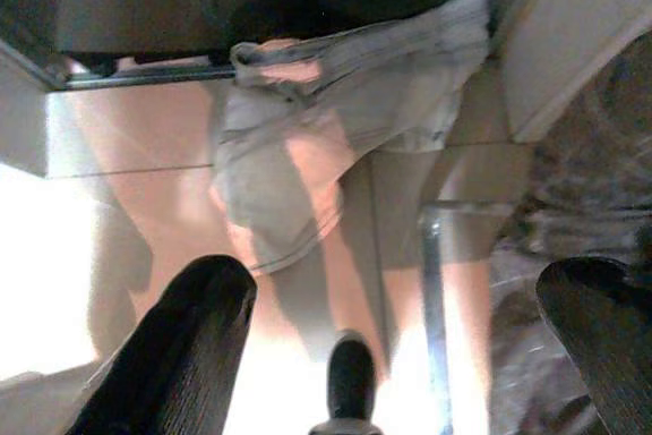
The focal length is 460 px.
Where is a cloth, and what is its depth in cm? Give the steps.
Pixel: (273, 163)
Edges: (215, 168), (458, 103)
Size in the image = √((458 - 215)² + (168 - 103)²) = 252 px
Physical size ≈ 33.2 cm
Depth = focal length · physical size / size in the image = 460 · 33.2 / 252 = 60.6 cm
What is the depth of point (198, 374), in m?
0.07
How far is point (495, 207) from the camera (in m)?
0.64
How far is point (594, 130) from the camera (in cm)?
19.7
